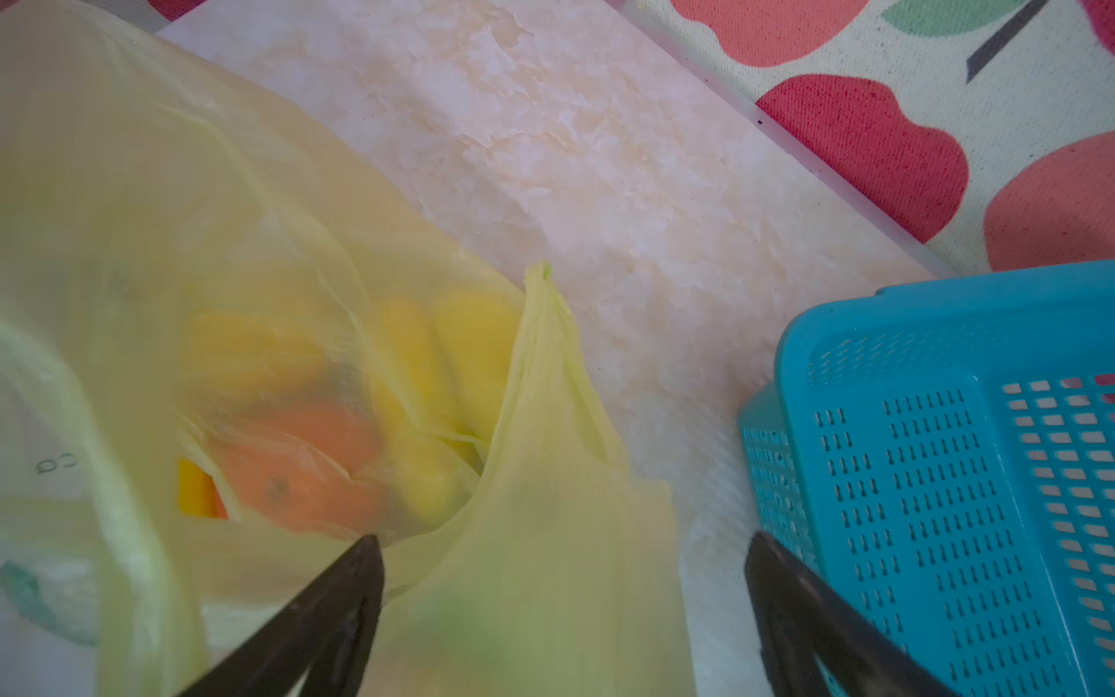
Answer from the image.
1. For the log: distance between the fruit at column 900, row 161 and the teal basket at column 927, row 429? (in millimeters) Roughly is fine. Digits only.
197
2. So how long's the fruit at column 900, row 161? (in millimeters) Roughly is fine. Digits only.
158
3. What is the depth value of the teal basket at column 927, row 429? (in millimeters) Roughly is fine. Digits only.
280
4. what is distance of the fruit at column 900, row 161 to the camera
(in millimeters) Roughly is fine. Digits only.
313
